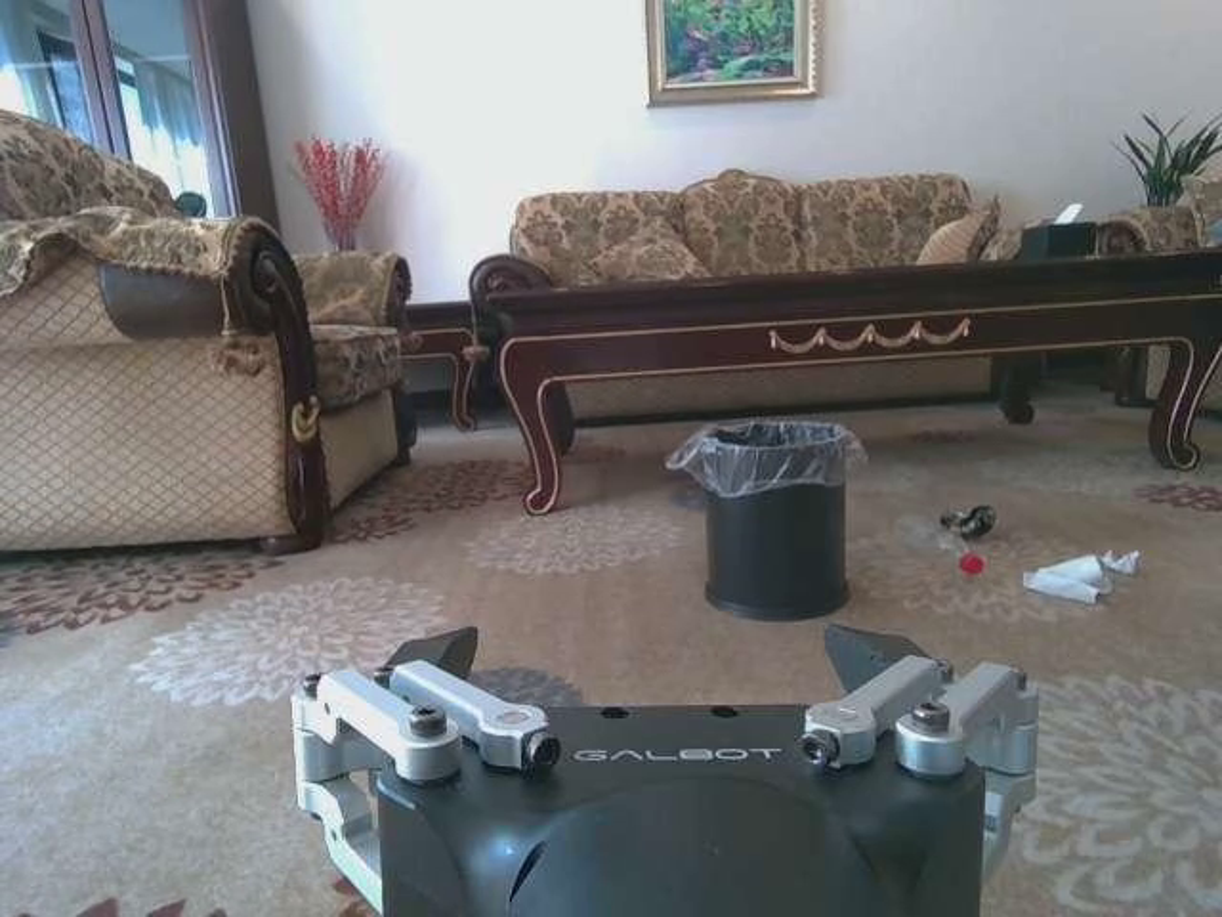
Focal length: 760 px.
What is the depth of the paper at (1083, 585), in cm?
117.2
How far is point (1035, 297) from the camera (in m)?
1.675
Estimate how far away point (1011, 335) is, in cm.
169.9
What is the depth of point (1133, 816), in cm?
66.4
